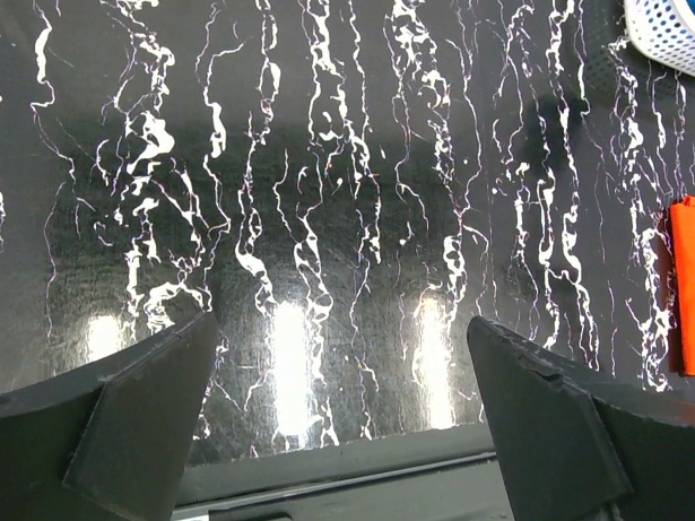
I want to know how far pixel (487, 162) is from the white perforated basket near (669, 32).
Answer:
310 mm
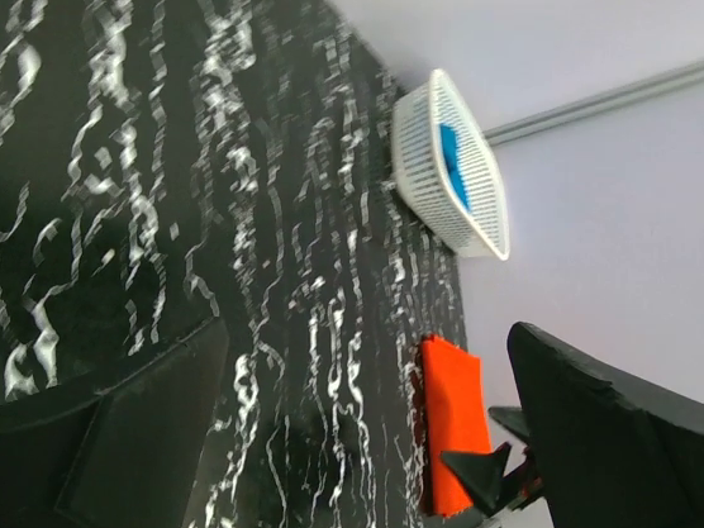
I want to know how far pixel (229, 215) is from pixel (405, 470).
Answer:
384 mm
